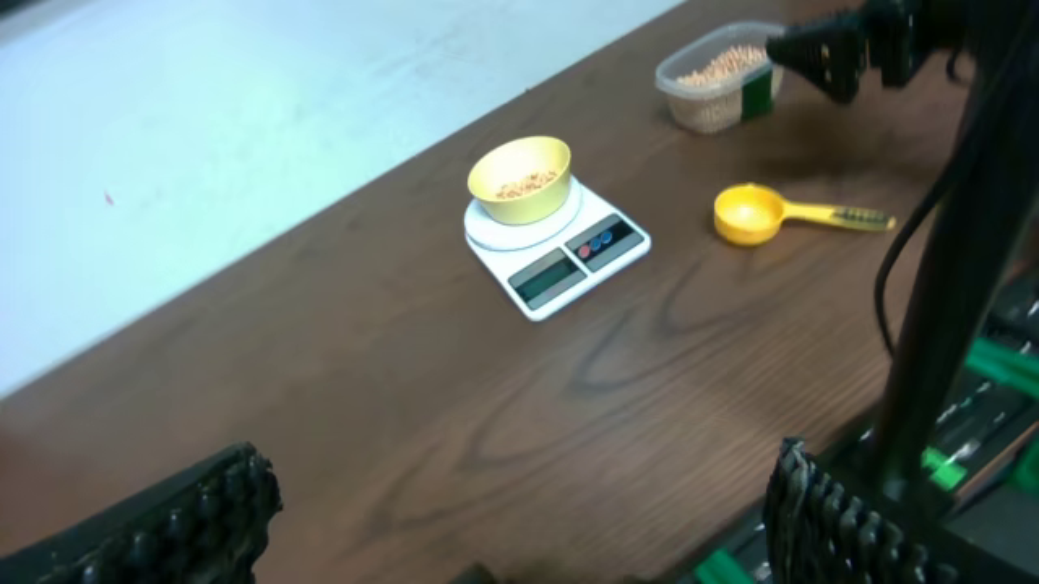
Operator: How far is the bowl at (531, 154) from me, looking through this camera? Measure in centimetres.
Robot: Roughly 62.3 centimetres
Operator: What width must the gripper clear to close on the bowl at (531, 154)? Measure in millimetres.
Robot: Roughly 115 millimetres
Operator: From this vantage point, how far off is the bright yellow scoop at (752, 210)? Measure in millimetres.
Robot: Roughly 522 millimetres
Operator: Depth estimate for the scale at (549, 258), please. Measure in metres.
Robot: Roughly 0.561 metres
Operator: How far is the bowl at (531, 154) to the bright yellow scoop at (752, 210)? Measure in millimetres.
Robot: Roughly 253 millimetres
